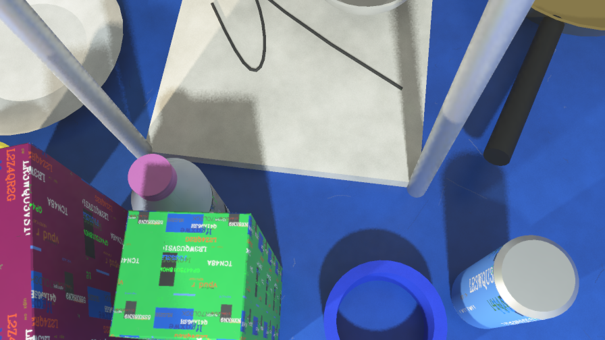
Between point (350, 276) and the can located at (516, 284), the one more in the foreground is the can located at (516, 284).
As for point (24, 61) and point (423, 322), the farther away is point (24, 61).
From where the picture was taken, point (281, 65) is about 52.6 cm away.
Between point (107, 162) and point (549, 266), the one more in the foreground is point (549, 266).
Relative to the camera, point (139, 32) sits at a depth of 56.8 cm.
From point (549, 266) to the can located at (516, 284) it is 2.5 cm.
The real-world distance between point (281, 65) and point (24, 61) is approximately 27.8 cm.
